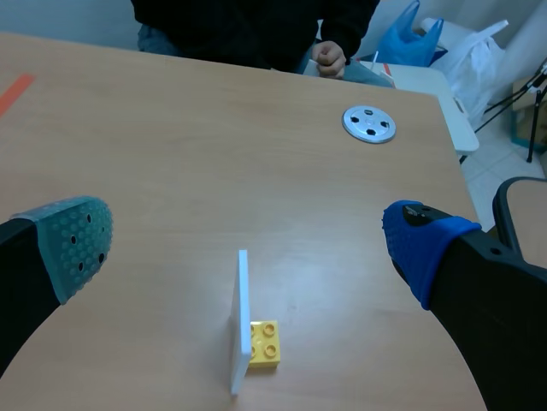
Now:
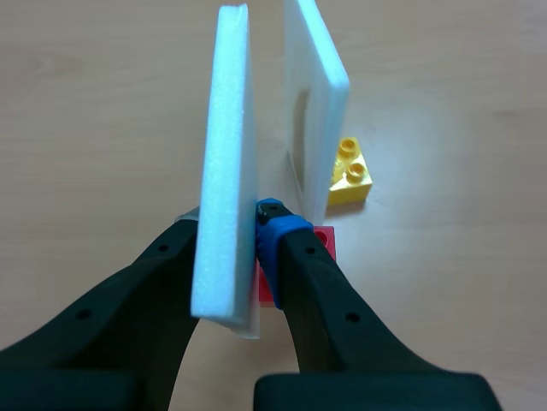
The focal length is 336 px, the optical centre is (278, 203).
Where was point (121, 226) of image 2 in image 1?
[90, 358]
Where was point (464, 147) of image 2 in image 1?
[355, 333]
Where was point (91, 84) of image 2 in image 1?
hidden
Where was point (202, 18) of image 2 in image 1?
[190, 185]
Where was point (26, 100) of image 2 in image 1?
hidden
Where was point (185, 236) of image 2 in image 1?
on the gripper
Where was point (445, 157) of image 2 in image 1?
[341, 339]
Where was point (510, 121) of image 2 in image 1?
[391, 317]
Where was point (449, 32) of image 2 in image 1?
[364, 235]
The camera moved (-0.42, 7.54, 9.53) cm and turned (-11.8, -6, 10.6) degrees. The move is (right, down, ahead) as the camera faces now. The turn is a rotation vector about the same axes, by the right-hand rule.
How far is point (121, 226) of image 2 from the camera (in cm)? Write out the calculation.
In image 1: (90, 358)
Lens distortion: small
Corrected for the turn = (90, 358) rotated by (11.8, 6, -10.6) degrees = (167, 300)
Disparity in y = 300 - 226 = 74 px
Pixels from centre = 300 - 203 = 97 px
Depth = (focal length * move down - pixels from centre * move ahead) / disparity = (336 * 7.54 - 97 * 9.53) / 74 = (2533.44 - 924.41) / 74 = 1609.03 / 74 = 21.7 cm
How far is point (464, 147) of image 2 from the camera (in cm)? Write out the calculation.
In image 1: (355, 333)
Lens distortion: small
Corrected for the turn = (355, 333) rotated by (11.8, 6, -10.6) degrees = (404, 243)
Disparity in y = 243 - 147 = 96 px
Pixels from centre = 243 - 203 = 40 px
Depth = (focal length * move down - pixels from centre * move ahead) / disparity = (336 * 7.54 - 40 * 9.53) / 96 = (2533.44 - 381.2) / 96 = 2152.24 / 96 = 22.4 cm
